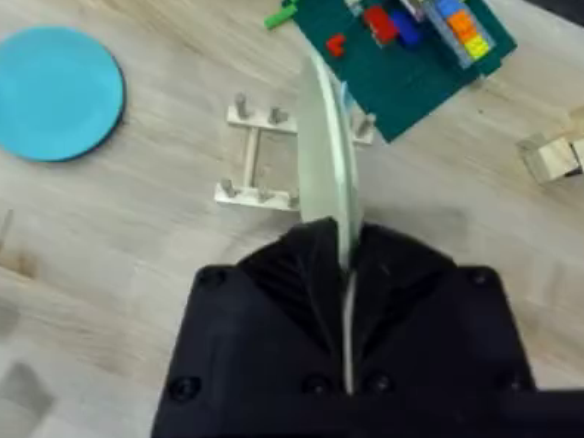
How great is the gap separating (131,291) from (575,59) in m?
0.46

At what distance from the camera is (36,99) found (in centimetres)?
46.4

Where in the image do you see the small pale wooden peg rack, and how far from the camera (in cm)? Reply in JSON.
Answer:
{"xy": [252, 196], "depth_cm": 45.3}

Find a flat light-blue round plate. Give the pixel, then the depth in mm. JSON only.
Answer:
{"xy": [52, 93], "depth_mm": 464}

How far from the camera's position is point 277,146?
47.1 cm

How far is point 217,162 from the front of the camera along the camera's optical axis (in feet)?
1.54

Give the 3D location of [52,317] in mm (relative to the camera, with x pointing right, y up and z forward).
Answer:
(-191, -79, 455)

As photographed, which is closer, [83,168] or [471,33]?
[471,33]

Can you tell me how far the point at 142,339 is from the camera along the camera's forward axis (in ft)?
1.50

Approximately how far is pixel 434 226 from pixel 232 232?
0.18 m

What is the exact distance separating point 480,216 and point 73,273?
35.0 centimetres

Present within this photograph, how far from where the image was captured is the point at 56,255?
0.46 m

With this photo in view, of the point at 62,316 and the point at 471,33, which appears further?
the point at 62,316

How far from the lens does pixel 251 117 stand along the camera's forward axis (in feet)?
1.50

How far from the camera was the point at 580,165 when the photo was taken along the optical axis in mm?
453

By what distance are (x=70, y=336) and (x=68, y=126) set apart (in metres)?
0.17

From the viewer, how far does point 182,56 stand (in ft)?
1.56

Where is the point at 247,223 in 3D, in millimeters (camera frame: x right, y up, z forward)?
(-38, -3, 466)

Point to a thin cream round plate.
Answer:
(326, 145)
